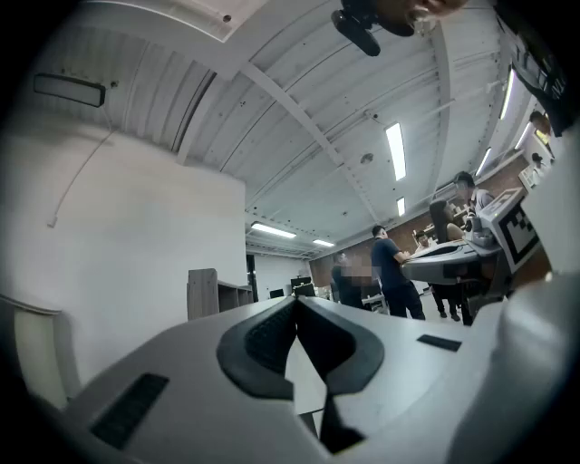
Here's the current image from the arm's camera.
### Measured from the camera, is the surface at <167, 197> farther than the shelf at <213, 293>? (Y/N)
Y

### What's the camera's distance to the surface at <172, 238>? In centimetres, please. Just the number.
99.3

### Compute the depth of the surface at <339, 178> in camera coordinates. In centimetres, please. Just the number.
232.3

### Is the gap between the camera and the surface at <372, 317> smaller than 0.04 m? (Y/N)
N

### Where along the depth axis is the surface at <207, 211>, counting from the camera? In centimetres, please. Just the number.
136.6

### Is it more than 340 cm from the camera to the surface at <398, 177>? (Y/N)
N

